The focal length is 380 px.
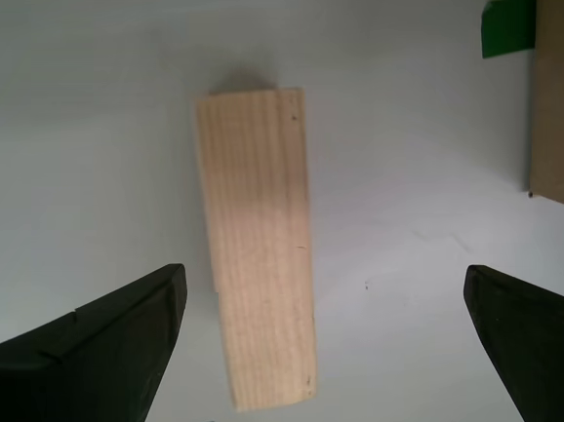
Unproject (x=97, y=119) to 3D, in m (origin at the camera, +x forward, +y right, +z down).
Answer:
(0.177, -0.085, -0.042)

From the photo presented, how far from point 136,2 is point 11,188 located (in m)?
0.103

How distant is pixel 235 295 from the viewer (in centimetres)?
13.8

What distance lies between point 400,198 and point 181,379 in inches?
6.29

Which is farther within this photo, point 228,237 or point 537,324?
point 228,237

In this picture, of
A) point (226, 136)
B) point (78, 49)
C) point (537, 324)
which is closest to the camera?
point (537, 324)

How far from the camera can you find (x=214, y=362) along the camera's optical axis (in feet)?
0.712

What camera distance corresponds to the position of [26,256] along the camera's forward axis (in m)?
0.190

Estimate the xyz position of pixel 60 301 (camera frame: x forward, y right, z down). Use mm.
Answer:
(198, -115, 47)

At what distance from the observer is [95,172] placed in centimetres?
18.3

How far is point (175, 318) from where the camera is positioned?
9.7cm

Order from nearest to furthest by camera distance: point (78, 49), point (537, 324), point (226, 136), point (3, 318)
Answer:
point (537, 324)
point (226, 136)
point (78, 49)
point (3, 318)

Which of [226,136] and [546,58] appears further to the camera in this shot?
[546,58]

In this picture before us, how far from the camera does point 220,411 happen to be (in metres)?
0.227

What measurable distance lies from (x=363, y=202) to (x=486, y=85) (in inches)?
3.36

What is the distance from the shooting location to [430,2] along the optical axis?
0.582ft

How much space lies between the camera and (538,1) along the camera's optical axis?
177 mm

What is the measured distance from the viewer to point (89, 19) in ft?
0.544

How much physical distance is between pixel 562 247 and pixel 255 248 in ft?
0.648

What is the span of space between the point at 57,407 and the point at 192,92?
148mm

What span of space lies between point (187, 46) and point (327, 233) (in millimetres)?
113

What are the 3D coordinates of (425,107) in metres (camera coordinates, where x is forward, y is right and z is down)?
(0.191, 0.072, -0.052)
